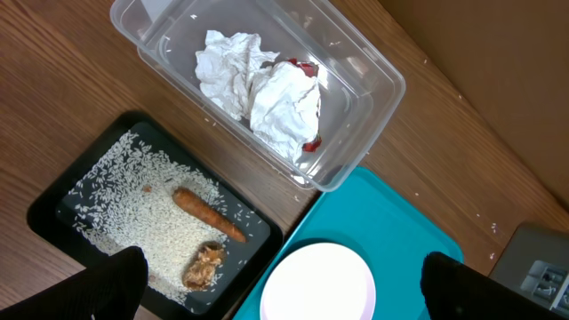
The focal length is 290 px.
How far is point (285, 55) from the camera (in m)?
0.44
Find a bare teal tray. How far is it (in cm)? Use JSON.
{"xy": [362, 218], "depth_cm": 47.5}
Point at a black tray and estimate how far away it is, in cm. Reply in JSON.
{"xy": [52, 213], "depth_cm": 36.3}
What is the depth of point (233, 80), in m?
0.40
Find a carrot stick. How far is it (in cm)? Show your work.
Pixel: (188, 201)
Endpoints: (174, 191), (245, 242)
Apparent span = √((245 − 174)² + (242 − 191)²) = 87 px
True span ≈ 12.2 cm
Distance from the camera = focal length × true span ÷ apparent span = 290 × 12.2 ÷ 87 = 40.7 cm
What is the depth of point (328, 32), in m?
0.39
